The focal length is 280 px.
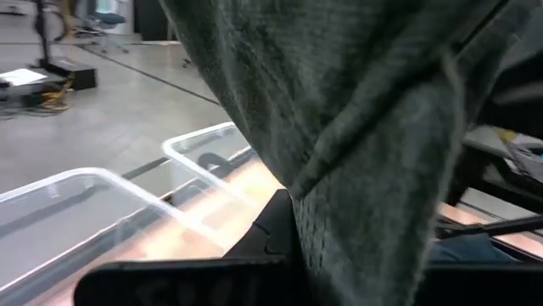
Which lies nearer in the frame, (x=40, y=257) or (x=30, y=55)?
(x=40, y=257)

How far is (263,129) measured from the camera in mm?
81

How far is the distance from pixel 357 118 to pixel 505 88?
14.3cm

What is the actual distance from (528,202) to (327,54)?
3.323 feet

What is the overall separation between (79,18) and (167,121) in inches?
120.43

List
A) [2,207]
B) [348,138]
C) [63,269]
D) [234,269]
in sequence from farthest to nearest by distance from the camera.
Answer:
[63,269] → [2,207] → [348,138] → [234,269]

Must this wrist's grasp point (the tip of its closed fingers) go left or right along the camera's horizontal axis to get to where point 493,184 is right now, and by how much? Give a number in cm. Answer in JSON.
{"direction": "right", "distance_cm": 63.8}

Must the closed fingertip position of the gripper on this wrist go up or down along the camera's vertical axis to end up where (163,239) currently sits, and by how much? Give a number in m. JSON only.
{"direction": "down", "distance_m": 0.115}

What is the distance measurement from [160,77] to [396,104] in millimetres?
4598

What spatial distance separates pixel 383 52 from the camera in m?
0.05

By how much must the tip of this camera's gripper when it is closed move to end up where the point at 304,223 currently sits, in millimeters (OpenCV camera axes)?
(-2, -1, -37)

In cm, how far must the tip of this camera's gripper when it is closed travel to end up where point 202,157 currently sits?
40.7

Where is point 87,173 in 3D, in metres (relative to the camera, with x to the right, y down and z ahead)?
(-0.216, 0.021, 0.316)

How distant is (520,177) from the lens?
77.3 centimetres

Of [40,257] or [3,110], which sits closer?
[40,257]

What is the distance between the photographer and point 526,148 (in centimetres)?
103.7

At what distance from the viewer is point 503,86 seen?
14.6 centimetres

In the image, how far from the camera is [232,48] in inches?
3.00

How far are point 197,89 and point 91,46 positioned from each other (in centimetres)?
232.9

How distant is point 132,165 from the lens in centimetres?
215.4

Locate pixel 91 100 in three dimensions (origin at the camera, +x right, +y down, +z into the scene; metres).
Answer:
(-2.016, -0.606, 3.004)

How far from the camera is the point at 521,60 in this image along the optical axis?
14.8 centimetres

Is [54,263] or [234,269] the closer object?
[234,269]

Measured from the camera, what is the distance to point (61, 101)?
283.9 centimetres

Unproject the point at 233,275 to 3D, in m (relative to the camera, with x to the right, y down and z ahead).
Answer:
(-0.005, 0.016, 0.036)

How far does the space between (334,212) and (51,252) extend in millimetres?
396

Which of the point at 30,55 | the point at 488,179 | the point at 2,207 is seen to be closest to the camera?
the point at 2,207
